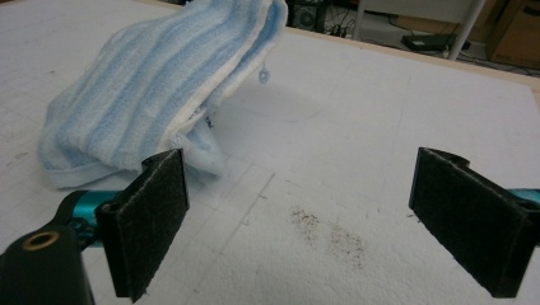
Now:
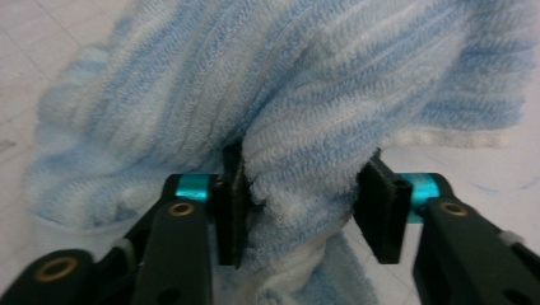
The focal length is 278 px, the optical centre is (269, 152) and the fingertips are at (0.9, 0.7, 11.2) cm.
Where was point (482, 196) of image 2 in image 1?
[288, 125]
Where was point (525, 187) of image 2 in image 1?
[311, 117]
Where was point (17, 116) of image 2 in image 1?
[26, 142]
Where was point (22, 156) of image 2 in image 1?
[32, 156]
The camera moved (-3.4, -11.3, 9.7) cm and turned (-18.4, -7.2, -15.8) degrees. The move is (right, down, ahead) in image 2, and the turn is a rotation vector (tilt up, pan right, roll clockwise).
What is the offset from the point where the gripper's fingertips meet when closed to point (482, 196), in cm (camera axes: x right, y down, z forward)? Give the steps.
Same point in image 1: (288, 125)
Lens distortion: small
Without the rotation = (288, 125) rotated by (18.4, 7.2, 15.8) degrees = (347, 40)
Disparity in y = 40 - 196 = -156 px
Pixels from centre = 40 - 152 = -112 px
Depth = (focal length * move down - pixels from centre * move ahead) / disparity = (278 * (-11.3) - (-112) * 9.7) / (-156) = (-3141.4 - (-1086.4)) / (-156) = -2055 / (-156) = 13.2 cm
Right of the camera = (x - centre x) * depth / focal length = (482 - 269) * 13.2 / 278 = 10.1 cm
Down from the camera = (y - centre y) * depth / focal length = (196 - 152) * 13.2 / 278 = 2.1 cm
From the fingertips = (right, down, depth) - fingertips = (10.1, 2.1, 13.2) - (0.9, 0.7, 11.2) = (9.2, 1.4, 2.0) cm
Between the fingers? no
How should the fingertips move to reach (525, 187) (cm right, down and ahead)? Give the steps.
Same point in image 1: (311, 117)
Lens distortion: small
Without the rotation = (311, 117) rotated by (18.4, 7.2, 15.8) degrees = (376, 38)
Disparity in x = 376 - 525 = -149 px
Pixels from centre = 376 - 269 = 107 px
Depth = (focal length * move right - pixels from centre * move ahead) / disparity = (278 * (-3.4) - 107 * 9.7) / (-149) = (-945.2 - 1037.9) / (-149) = -1983.1 / (-149) = 13.3 cm
Right of the camera: about 12.4 cm
Down from the camera: about 1.7 cm
From the fingertips = (right, down, depth) - fingertips = (12.4, 1.7, 13.3) - (0.9, 0.7, 11.2) = (11.5, 1.0, 2.1) cm
Between the fingers? no
